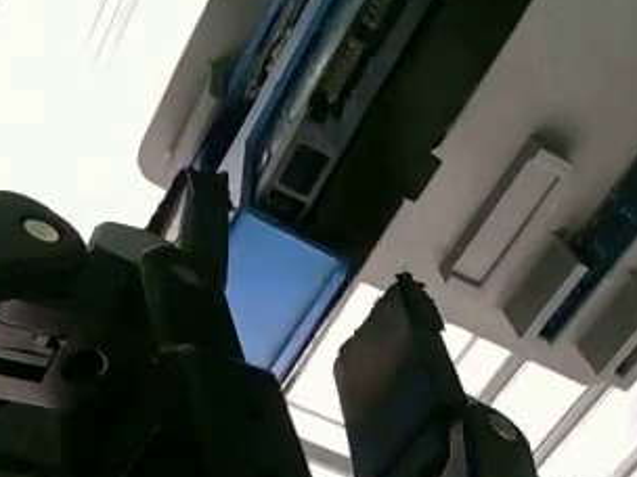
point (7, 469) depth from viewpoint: 130.0 cm
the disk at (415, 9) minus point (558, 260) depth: -17.6 cm
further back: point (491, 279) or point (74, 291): point (491, 279)
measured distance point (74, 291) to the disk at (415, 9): 6.7 cm
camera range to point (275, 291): 14.4 cm
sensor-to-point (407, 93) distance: 13.6 cm
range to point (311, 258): 14.2 cm
